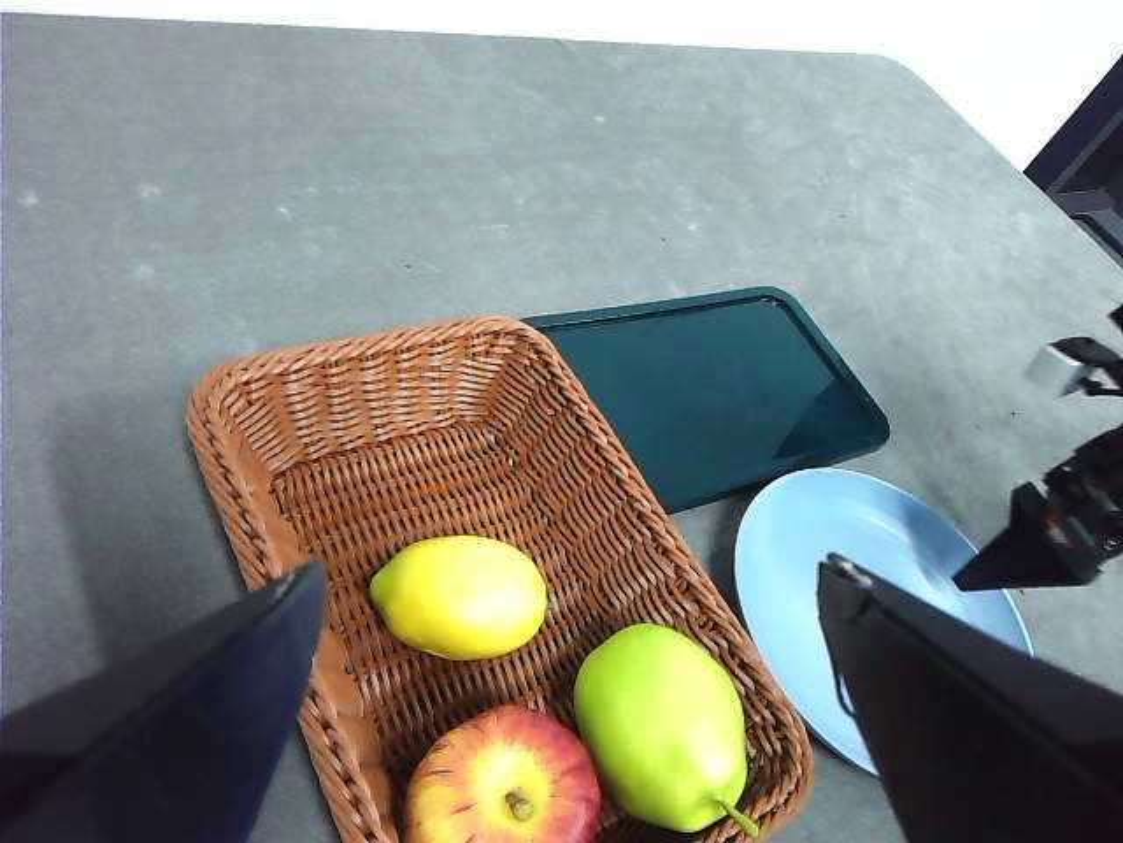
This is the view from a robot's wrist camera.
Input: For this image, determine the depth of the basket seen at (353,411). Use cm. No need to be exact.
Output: About 43 cm
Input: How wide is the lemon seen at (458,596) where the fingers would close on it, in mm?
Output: About 54 mm
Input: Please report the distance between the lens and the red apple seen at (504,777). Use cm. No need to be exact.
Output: About 30 cm
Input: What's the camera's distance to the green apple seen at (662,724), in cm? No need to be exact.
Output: About 32 cm
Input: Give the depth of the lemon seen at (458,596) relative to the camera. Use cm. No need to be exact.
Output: About 35 cm
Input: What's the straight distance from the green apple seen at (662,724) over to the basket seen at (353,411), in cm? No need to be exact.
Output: About 23 cm
